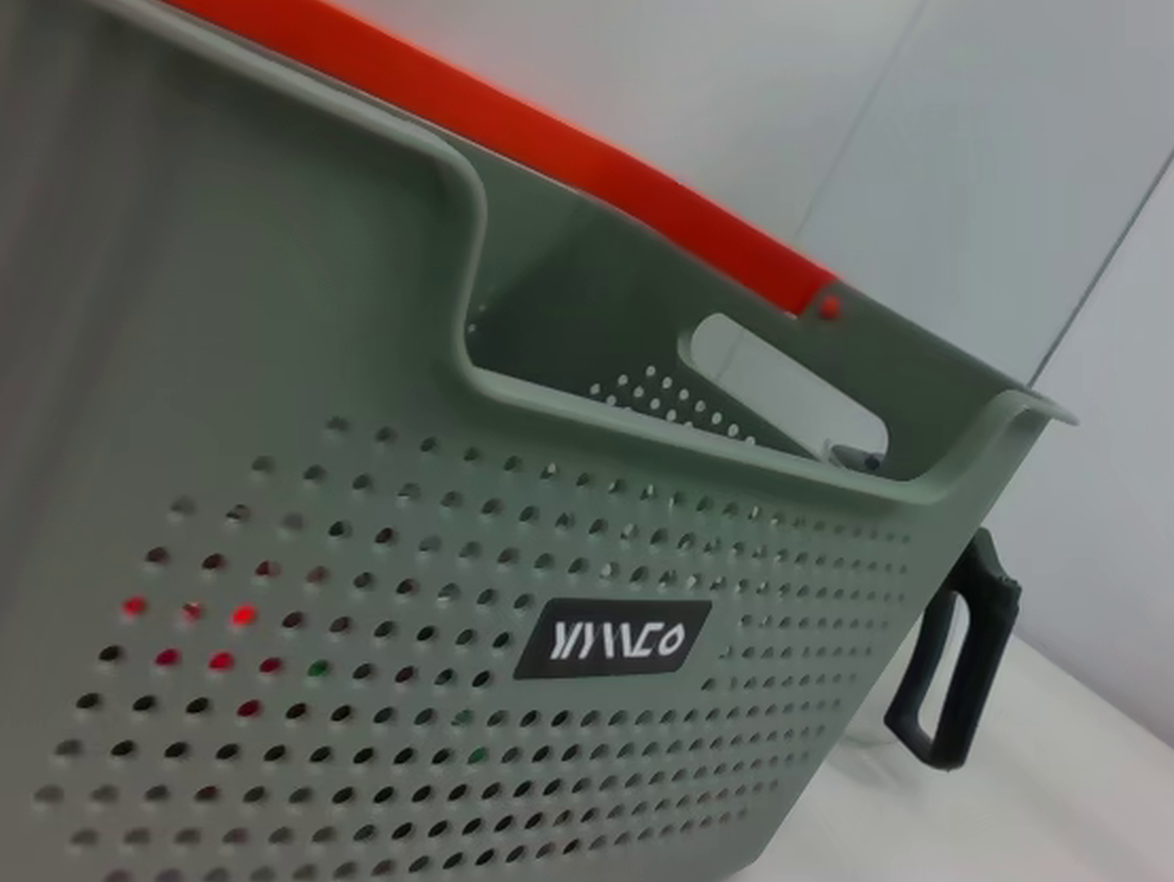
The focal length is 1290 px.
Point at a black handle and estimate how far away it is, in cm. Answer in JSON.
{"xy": [977, 579], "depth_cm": 57.2}
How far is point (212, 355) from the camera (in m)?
0.21
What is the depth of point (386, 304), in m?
0.22
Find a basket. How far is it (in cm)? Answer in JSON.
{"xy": [393, 630], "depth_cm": 26.2}
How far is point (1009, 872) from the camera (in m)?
0.57
